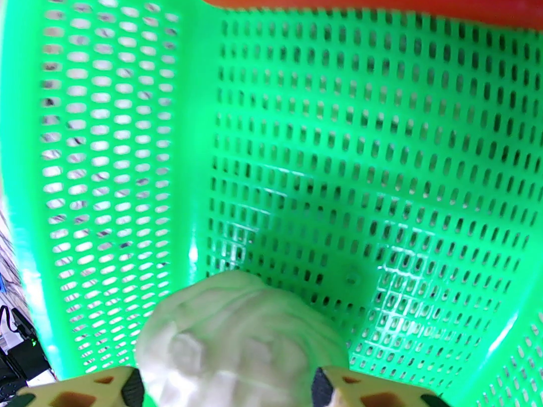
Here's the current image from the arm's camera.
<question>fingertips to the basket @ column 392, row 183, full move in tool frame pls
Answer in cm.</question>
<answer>Estimate: 7 centimetres right, 3 centimetres up and 6 centimetres forward.</answer>
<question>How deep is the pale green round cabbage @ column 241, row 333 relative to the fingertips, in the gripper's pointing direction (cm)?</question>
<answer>Estimated 2 centimetres.</answer>
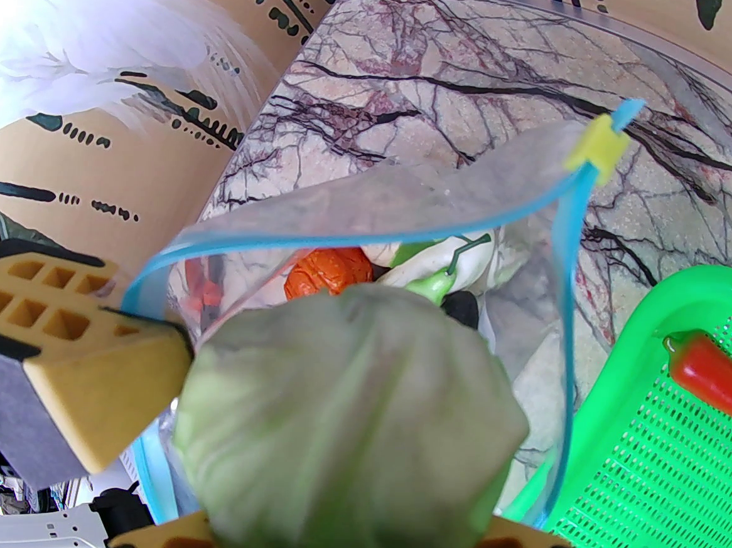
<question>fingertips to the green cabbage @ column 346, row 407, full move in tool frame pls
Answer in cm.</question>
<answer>Estimate: 0 centimetres left, 4 centimetres up and 1 centimetre back.</answer>
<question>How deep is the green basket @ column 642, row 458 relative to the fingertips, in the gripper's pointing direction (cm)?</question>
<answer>Estimated 8 centimetres.</answer>
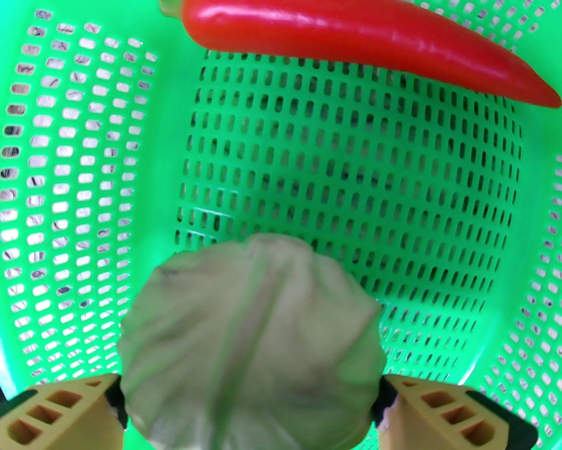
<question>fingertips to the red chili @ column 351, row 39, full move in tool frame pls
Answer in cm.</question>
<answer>Estimate: 3 centimetres right, 11 centimetres up and 5 centimetres forward.</answer>
